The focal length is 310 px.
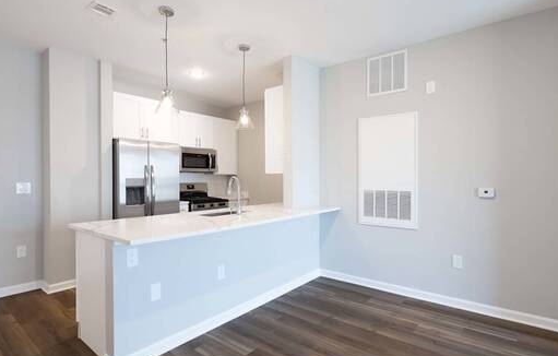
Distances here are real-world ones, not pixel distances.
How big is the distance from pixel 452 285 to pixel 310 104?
2.49m

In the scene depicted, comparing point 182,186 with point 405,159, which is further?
point 182,186

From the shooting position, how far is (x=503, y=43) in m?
2.77

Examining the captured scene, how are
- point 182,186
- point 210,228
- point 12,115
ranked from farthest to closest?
1. point 182,186
2. point 12,115
3. point 210,228

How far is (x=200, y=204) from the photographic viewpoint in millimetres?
4845

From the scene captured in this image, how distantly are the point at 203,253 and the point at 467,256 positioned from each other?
245 cm

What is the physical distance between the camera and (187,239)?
2498 millimetres

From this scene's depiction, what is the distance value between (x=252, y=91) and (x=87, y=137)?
2.43 meters

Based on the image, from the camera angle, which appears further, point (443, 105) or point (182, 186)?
point (182, 186)

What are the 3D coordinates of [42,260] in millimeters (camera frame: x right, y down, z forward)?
(-2666, 928, 3537)

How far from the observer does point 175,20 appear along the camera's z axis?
2.73m

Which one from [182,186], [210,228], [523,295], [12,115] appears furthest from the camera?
[182,186]

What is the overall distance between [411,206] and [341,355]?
1702mm

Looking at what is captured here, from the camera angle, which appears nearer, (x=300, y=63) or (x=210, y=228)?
(x=210, y=228)

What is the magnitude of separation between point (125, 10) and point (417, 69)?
9.14ft

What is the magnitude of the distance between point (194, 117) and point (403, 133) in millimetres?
3248

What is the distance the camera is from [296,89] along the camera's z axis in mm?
3624

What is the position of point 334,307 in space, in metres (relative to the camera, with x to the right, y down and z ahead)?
(0.55, 1.27, 3.07)

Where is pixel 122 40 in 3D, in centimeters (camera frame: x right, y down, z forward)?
(-157, -138, 317)

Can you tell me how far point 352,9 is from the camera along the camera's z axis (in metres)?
2.59

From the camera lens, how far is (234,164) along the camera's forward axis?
584 cm

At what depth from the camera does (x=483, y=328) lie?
263 cm

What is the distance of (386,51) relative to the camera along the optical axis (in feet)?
11.2
